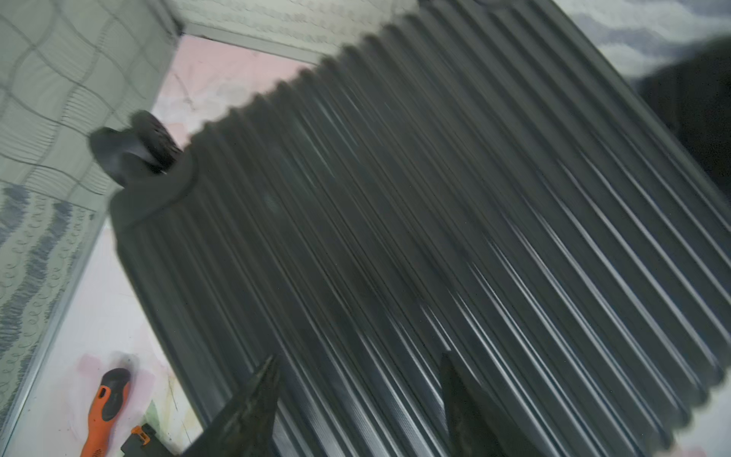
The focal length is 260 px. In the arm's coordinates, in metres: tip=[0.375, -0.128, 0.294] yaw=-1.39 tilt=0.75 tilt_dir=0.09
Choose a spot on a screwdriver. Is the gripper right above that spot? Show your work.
Screwdriver: pixel (110, 398)
Going straight down, the gripper lands at: (352, 341)
Error right in the image: about -0.273 m
Error up in the image: about -0.079 m
Image right, in the arm's axes = (cos(yaw), sin(yaw)) = (cos(-1.39), sin(-1.39)) = (0.180, -0.984)
Image up, in the arm's axes = (-sin(yaw), cos(yaw)) = (0.984, 0.180)
Move = error right * image right + error up * image up = -0.273 * (0.180, -0.984) + (-0.079) * (0.984, 0.180) = (-0.127, 0.254) m
Target = tip + move = (0.375, -0.128) + (-0.127, 0.254) = (0.248, 0.126) m
Distance to move = sqrt((-0.127)^2 + 0.254^2) = 0.284 m
Lined up (within 0.02 m)? 0.284 >= 0.02, so no
